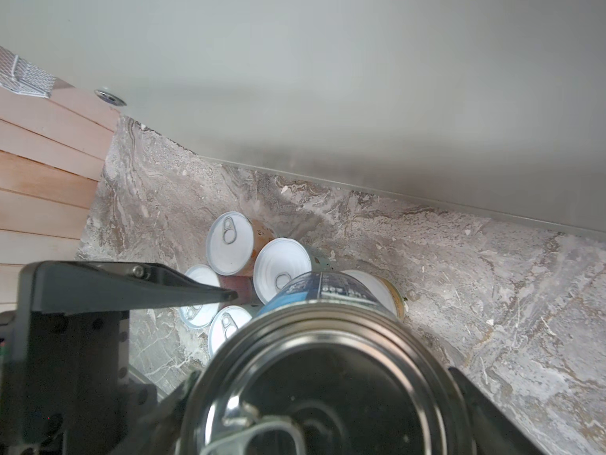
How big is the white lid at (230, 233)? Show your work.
True span ≈ 7.4 cm
Endpoints: (230, 211), (230, 274)
Apparent span = 274 - 211 = 63 px
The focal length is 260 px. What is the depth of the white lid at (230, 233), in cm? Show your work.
Depth = focal length · true span / apparent span = 260 · 7.4 / 63 = 30.5 cm
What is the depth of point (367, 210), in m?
0.330
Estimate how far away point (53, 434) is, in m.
0.117
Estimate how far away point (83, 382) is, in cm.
13.5
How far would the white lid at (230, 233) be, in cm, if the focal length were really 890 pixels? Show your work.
Depth = focal length · true span / apparent span = 890 · 7.4 / 63 = 104.5 cm
